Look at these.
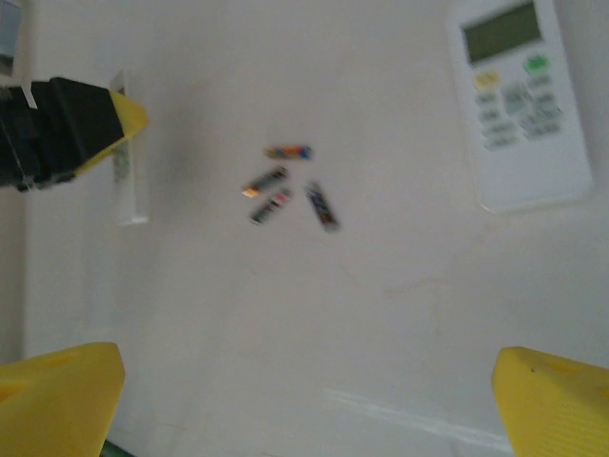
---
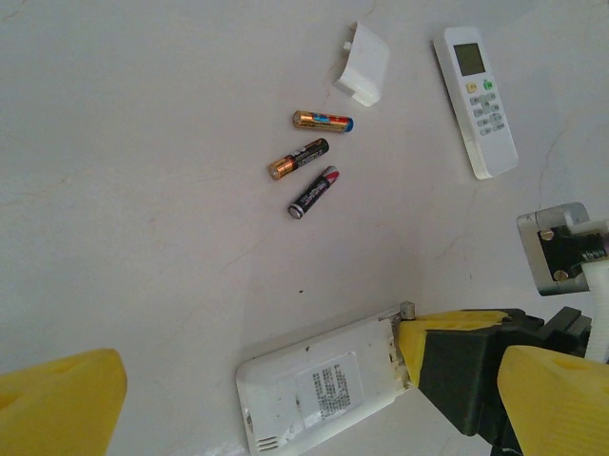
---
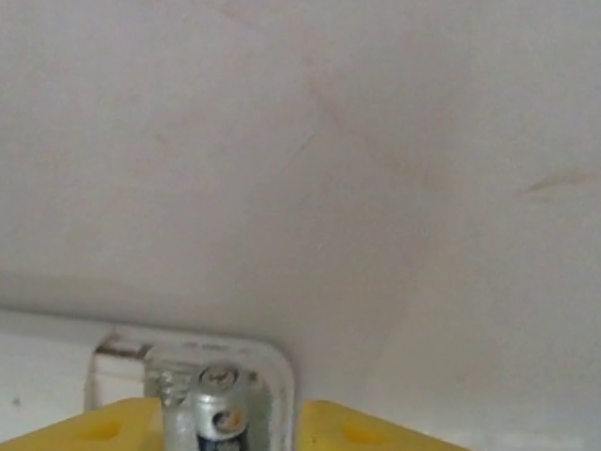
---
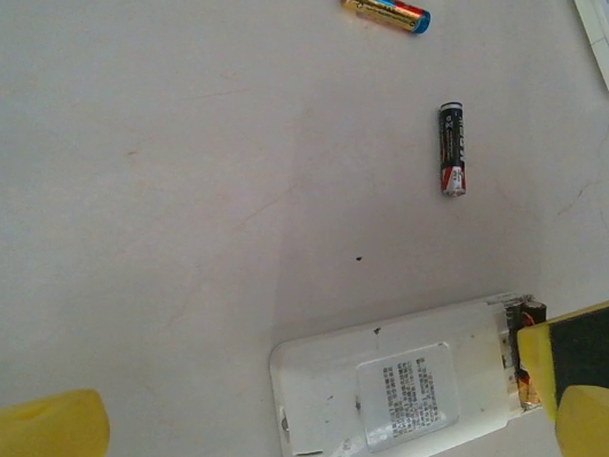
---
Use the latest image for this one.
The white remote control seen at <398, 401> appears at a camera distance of 16.0 cm.
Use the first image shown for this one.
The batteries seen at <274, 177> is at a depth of 31.7 cm.
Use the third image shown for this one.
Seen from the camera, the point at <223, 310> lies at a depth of 12.5 cm.
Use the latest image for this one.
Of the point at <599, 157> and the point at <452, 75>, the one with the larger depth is the point at <599, 157>.
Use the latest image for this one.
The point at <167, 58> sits 16.6 cm from the camera.
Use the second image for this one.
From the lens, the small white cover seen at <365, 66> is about 25.8 cm away.
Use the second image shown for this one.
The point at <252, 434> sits 18.8 cm from the camera.
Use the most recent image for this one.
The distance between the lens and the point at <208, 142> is 16.7 cm.
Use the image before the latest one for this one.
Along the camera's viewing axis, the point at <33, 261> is 12.8 cm out.
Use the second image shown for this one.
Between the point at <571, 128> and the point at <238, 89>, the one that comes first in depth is the point at <238, 89>.
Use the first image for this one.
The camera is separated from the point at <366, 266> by 27.5 cm.
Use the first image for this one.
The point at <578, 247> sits 20.4 cm from the camera.
